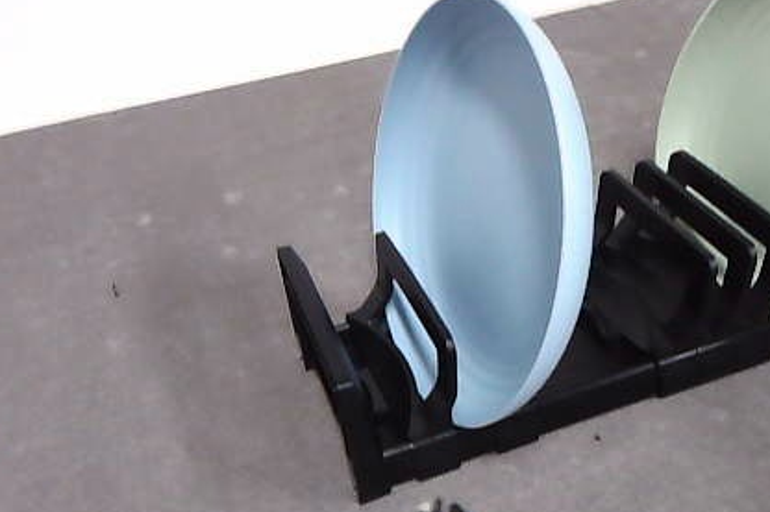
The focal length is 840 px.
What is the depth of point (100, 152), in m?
0.67
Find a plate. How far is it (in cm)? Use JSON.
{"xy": [484, 159], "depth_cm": 40.8}
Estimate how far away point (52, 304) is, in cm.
52.9
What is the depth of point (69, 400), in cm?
46.4
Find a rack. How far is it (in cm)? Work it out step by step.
Pixel: (689, 274)
Edges: (638, 166), (691, 385)
Apparent span = √((691 - 638)² + (385 - 166)²) = 225 px
True span ≈ 13.0 cm
Distance = focal length · true span / apparent span = 840 · 13.0 / 225 = 48.5 cm
